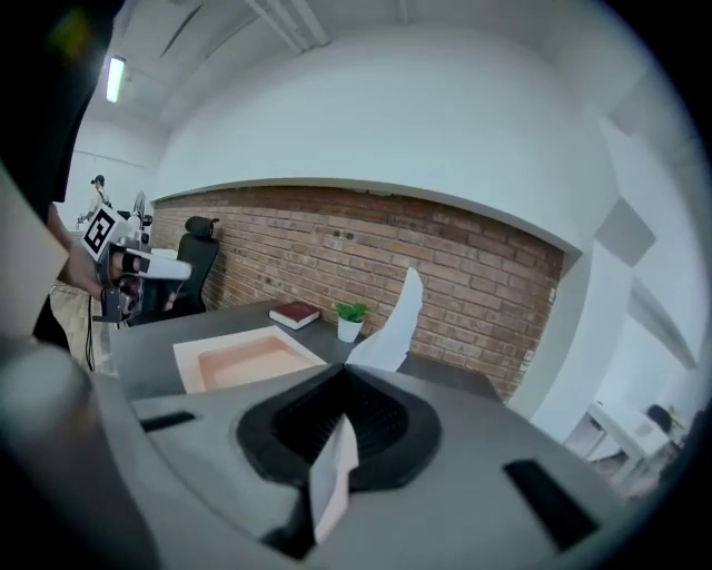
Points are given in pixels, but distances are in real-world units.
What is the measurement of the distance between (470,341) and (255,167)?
1483 mm

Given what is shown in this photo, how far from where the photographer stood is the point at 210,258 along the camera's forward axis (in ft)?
3.246

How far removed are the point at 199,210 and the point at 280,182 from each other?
4.062 feet

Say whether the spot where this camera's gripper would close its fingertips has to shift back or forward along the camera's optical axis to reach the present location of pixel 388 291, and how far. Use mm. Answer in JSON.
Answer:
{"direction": "forward", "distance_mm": 653}

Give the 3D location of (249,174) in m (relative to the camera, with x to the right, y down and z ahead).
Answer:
(-0.607, -0.675, 0.824)

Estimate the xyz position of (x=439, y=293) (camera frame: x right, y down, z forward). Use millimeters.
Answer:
(400, 38, 685)

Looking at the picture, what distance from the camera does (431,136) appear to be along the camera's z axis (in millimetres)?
512

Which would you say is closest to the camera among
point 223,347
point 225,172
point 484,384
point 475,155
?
point 223,347

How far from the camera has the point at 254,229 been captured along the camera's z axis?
1.009 meters

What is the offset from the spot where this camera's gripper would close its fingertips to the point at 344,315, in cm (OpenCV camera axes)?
(-1.4, 7.7, 58.5)

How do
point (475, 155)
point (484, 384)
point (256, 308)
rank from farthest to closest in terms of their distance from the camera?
point (256, 308), point (484, 384), point (475, 155)

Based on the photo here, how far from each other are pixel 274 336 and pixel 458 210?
883 mm

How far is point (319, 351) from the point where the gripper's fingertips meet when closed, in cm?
52.1

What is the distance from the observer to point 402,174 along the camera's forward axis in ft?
1.871

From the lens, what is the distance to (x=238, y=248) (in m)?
1.072

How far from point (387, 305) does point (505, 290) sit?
551 millimetres

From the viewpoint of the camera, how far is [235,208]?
3.512 ft

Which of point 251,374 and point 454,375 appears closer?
point 251,374

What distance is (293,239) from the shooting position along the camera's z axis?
0.910 m

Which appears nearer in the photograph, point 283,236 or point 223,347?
point 223,347

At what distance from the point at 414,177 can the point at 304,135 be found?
62.5 centimetres

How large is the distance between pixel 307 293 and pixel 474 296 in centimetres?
82.3

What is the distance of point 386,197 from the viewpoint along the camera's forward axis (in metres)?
0.727

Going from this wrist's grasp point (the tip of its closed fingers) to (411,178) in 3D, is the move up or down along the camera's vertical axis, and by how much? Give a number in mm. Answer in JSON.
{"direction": "up", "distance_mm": 462}

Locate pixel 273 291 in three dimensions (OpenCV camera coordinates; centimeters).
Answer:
(-47.1, 4.0, 98.2)

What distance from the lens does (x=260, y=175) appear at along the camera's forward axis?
2.605 feet
